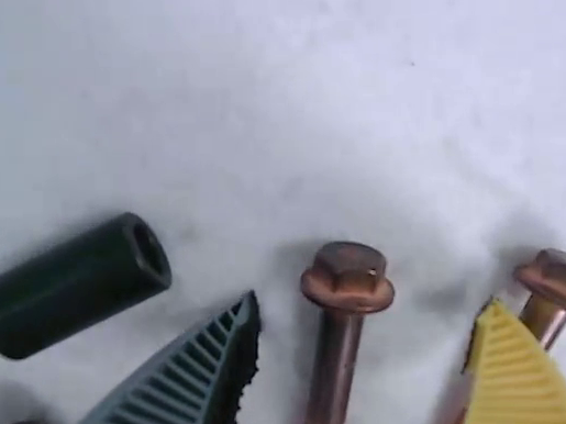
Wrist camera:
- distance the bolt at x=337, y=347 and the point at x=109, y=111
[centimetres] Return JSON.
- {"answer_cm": 7.2}
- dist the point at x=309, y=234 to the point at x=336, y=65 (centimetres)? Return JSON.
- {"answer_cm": 3.8}
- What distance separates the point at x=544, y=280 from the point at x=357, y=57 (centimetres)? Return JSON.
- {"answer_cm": 6.7}
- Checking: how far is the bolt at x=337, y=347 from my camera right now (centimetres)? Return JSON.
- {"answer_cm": 11.5}
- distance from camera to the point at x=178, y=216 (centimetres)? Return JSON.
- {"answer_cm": 11.2}
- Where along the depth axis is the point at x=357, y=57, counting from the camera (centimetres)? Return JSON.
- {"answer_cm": 10.9}
